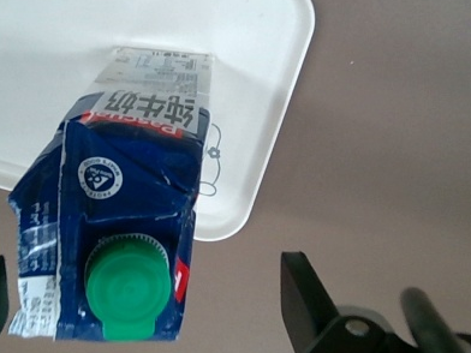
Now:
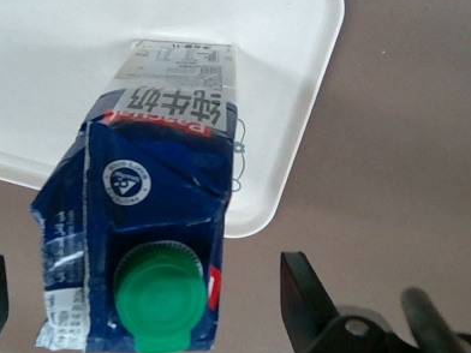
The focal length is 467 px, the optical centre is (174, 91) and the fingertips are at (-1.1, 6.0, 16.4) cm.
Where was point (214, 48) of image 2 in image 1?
[192, 57]
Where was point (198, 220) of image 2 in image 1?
[166, 215]
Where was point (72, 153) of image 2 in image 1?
[50, 149]
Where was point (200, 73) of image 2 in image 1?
[176, 80]
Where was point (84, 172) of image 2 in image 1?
[60, 167]
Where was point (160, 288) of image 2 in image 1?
[128, 277]
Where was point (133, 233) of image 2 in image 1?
[105, 225]
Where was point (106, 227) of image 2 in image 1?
[79, 218]
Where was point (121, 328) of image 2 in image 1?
[90, 315]
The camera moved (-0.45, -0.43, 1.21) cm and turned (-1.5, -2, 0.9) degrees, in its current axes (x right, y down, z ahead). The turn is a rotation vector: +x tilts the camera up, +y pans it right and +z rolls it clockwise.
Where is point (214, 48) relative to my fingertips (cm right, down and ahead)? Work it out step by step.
In image 1: (192, 57)
Lens distortion: small
With the camera's turn undone = (192, 57) rotated by (1.5, 2, -0.9) degrees = (208, 44)
Parallax in x = 208 − 214 = -6 px, too small to triangulate
Depth ≈ 32.6 cm
Right of the camera = (x − centre x) × depth / focal length = (214 − 174) × 32.6 / 467 = 2.8 cm
Down from the camera = (y − centre y) × depth / focal length = (48 − 91) × 32.6 / 467 = -3.0 cm
From the fingertips = (right, down, depth) − fingertips = (2.8, -3.0, 32.6) − (-1.1, 6.0, 16.4) = (3.9, -9.0, 16.2) cm
If I closed now, would that point be between the fingertips? no
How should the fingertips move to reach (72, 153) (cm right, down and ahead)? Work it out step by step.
In image 1: (50, 149)
Lens distortion: small
With the camera's turn undone = (50, 149) rotated by (1.5, 2, -0.9) degrees = (68, 138)
Parallax in y = 138 − 153 = -15 px
Pixels from centre = 138 − 91 = 47 px
Depth = (focal length × move down − pixels from centre × move ahead) / parallax = (467 × (-0.43) − 47 × 1.21) / (-15) = (-200.81 − 56.87) / (-15) = -257.68 / (-15) = 17.2 cm
Right of the camera = (x − centre x) × depth / focal length = (72 − 174) × 17.2 / 467 = -3.8 cm
Down from the camera = (y − centre y) × depth / focal length = (153 − 91) × 17.2 / 467 = 2.3 cm
From the fingertips = (right, down, depth) − fingertips = (-3.8, 2.3, 17.2) − (-1.1, 6.0, 16.4) = (-2.7, -3.7, 0.8) cm
If I closed now, would that point be between the fingertips? no
